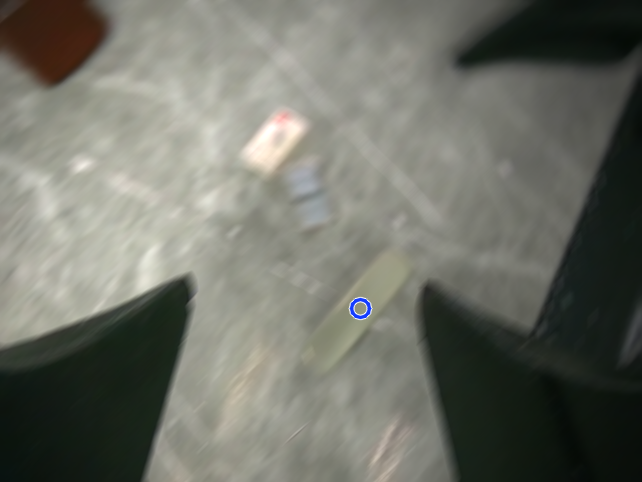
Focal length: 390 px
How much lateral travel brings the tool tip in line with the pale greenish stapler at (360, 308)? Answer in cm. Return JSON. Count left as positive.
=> {"left_cm": -3.5}
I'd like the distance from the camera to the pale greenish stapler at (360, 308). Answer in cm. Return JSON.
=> {"value_cm": 29.1}
